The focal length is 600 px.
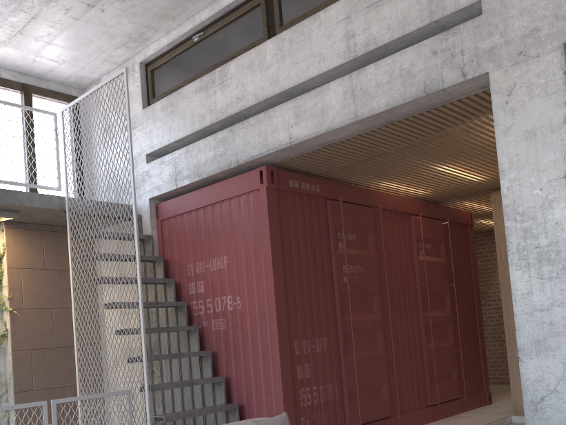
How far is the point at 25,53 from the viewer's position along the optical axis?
7681 millimetres

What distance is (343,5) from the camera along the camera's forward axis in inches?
228

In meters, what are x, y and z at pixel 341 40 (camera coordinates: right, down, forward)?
(0.52, -1.52, 5.77)

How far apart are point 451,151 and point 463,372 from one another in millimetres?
3575

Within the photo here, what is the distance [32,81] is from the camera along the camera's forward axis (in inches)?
324

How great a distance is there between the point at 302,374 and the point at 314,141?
2401 millimetres

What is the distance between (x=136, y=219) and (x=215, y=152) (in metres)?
1.29

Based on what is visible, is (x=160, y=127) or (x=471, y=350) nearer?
(x=160, y=127)

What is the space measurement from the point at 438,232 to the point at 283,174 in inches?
132

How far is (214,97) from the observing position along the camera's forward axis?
689 centimetres

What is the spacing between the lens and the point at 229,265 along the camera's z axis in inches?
262

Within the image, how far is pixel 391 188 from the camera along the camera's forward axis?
8.18 metres

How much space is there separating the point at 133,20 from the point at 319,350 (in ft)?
14.1

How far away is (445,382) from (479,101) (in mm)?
4536

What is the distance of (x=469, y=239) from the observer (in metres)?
9.83

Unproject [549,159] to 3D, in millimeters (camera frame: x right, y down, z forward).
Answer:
(1855, -354, 4409)

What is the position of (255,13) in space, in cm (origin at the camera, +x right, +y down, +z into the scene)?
(-30, -205, 672)

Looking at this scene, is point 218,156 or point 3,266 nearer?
point 218,156

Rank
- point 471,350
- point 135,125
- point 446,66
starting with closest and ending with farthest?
point 446,66
point 135,125
point 471,350

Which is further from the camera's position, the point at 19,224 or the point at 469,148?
the point at 19,224

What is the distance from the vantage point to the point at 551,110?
4446 millimetres

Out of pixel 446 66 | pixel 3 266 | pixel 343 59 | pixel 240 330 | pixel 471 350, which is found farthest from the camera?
pixel 471 350

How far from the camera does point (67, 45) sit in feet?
25.0
